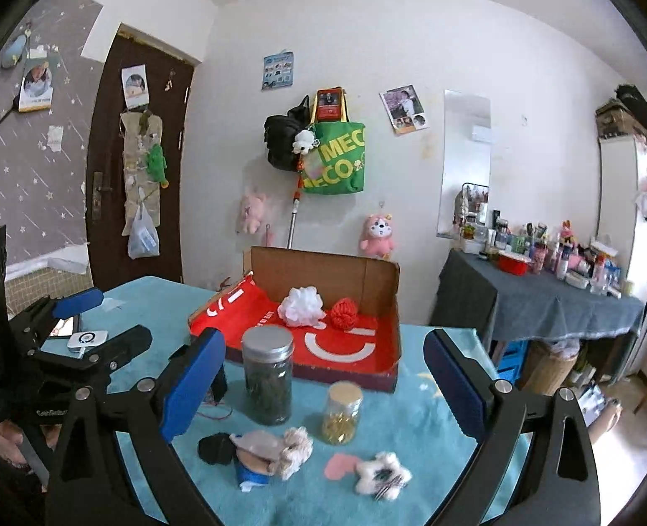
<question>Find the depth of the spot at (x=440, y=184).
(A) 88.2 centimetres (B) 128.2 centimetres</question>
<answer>(B)</answer>
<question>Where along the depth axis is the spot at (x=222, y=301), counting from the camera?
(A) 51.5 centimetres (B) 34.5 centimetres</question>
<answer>(A)</answer>
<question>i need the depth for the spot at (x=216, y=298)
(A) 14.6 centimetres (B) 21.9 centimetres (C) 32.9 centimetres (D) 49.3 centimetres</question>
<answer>(D)</answer>
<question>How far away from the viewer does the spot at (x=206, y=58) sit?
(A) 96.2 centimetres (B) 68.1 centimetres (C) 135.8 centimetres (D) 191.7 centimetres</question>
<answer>(C)</answer>
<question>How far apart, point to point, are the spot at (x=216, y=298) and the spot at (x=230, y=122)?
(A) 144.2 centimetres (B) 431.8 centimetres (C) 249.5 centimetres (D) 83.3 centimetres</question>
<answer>(A)</answer>
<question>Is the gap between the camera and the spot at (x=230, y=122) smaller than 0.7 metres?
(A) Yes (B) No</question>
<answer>(B)</answer>
